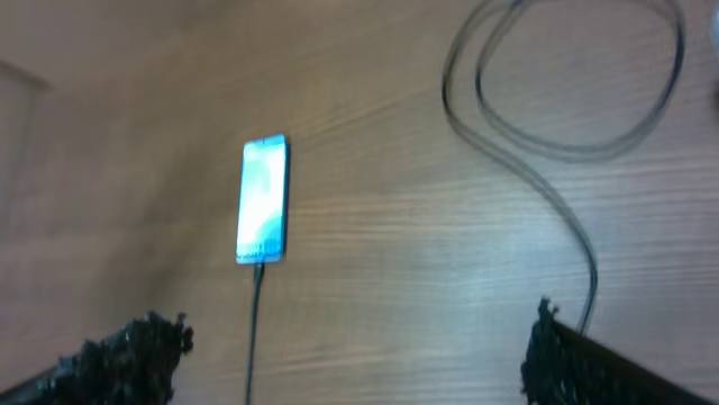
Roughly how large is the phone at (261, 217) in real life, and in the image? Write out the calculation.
Actual size ≈ 16.9 cm
Edges: (259, 262), (266, 137)
Size in the image = √((266 − 259)² + (262 − 137)²) = 125 px
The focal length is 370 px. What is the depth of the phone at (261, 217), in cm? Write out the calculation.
Depth = focal length × actual size / size in the image = 370 × 16.9 / 125 = 50.0 cm
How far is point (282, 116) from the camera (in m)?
0.509
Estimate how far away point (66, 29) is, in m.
0.702
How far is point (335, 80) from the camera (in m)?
0.483
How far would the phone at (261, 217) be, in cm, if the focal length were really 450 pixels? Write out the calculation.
Depth = focal length × actual size / size in the image = 450 × 16.9 / 125 = 60.8 cm
